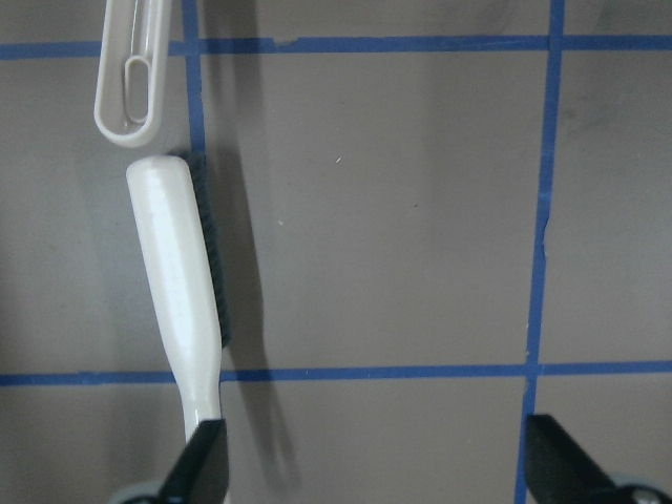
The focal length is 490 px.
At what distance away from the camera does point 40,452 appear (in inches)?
15.01

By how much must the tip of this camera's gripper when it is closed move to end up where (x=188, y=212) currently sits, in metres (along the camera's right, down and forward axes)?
(-0.103, -0.082, 0.132)

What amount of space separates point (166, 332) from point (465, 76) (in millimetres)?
260

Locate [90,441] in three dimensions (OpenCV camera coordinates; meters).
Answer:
(-0.198, 0.152, 0.380)

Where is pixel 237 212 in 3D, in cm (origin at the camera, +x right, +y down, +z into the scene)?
(-7.4, -2.6, 34.6)

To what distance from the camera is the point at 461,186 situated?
1.134 feet

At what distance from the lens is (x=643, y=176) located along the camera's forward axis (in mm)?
347

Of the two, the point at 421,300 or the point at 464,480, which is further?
the point at 464,480

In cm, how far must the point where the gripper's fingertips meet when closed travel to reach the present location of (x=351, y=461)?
25.4

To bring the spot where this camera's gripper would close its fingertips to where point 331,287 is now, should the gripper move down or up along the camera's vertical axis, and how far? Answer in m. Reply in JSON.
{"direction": "up", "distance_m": 0.032}

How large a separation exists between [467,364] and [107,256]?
28.1cm

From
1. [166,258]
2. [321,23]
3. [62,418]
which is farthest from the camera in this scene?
[62,418]

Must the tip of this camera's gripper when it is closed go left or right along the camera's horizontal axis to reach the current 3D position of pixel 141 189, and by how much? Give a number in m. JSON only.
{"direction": "left", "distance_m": 0.131}

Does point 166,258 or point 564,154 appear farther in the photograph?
point 564,154

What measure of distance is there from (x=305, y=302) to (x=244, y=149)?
119 mm

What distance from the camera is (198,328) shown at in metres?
0.305

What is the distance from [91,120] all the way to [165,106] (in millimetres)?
52

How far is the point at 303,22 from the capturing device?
32.1 centimetres

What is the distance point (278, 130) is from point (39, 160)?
0.552ft

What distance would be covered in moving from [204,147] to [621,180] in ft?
0.972

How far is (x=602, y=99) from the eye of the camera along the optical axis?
0.335m

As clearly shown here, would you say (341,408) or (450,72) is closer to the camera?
(450,72)

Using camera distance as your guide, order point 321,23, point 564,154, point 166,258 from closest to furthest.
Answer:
point 166,258, point 321,23, point 564,154

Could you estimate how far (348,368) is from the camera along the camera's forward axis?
0.373 metres

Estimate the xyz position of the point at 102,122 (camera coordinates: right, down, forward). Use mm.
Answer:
(-137, -72, 277)

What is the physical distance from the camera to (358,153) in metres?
0.340

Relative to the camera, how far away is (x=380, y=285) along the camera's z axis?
0.360 metres
